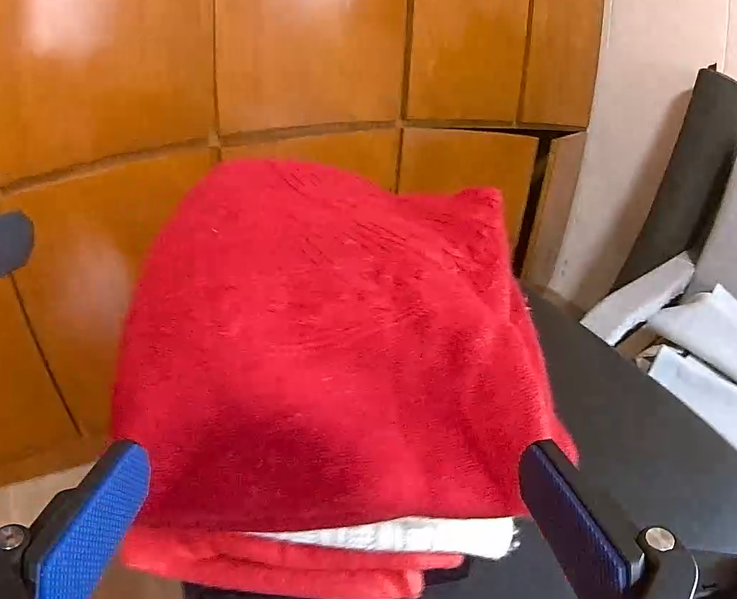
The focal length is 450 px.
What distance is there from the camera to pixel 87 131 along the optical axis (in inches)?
21.93

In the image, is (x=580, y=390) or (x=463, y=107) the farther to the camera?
(x=463, y=107)

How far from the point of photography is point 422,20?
0.799m

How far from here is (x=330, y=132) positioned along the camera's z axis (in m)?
0.821

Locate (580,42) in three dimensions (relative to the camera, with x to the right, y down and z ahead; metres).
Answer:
(0.658, -0.774, 1.070)

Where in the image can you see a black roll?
[702,151]

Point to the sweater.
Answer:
(327,346)

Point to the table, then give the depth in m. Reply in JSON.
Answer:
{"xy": [623, 405], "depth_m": 0.496}

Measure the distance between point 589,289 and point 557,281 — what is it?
0.467ft

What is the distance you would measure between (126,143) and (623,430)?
0.823 m

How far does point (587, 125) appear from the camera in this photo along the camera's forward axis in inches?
48.96

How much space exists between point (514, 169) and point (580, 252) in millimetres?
447

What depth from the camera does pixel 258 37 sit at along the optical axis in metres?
0.646

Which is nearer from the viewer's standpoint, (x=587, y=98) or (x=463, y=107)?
(x=463, y=107)

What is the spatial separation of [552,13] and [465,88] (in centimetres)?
40.8

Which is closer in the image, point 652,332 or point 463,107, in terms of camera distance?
point 652,332

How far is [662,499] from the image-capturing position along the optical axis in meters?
0.374

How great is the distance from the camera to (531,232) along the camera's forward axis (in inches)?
52.36

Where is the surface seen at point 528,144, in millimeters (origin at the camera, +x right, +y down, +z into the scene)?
(457, -437, 1149)

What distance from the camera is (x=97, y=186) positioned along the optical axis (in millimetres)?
610
